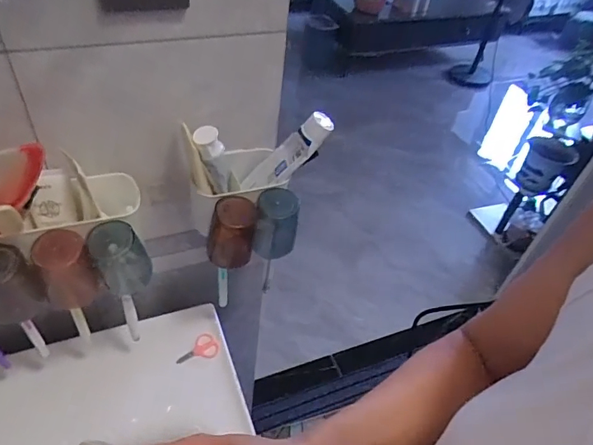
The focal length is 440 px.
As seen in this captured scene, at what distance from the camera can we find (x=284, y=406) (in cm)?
139.2

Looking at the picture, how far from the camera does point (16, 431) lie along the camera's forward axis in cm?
58.8

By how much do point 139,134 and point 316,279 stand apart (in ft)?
4.48

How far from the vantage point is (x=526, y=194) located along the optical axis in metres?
1.91

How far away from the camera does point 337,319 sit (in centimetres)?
172.4

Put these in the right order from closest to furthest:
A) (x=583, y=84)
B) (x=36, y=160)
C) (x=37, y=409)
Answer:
(x=36, y=160), (x=37, y=409), (x=583, y=84)

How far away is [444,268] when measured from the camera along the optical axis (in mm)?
2032

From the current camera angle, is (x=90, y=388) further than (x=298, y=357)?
No

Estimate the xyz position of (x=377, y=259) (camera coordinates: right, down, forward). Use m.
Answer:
(0.366, 0.167, 2.023)

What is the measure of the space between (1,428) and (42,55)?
0.50m

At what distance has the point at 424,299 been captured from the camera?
6.193 feet

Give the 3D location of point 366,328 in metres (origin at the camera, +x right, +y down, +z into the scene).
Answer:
(0.266, 0.405, 1.708)

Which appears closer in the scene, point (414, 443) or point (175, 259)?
point (414, 443)

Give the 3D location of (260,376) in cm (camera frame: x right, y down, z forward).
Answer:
(-12.3, 51.6, 148.0)

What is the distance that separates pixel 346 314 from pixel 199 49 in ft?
4.58

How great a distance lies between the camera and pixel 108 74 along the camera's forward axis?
47.9 centimetres

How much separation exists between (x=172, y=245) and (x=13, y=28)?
0.37m

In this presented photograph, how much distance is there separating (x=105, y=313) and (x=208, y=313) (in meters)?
0.16

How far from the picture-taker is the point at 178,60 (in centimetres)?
51.2

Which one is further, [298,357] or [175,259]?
[298,357]

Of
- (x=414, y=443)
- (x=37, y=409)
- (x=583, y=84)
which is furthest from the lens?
(x=583, y=84)

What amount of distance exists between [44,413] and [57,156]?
14.62 inches

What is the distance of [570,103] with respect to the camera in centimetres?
181.7
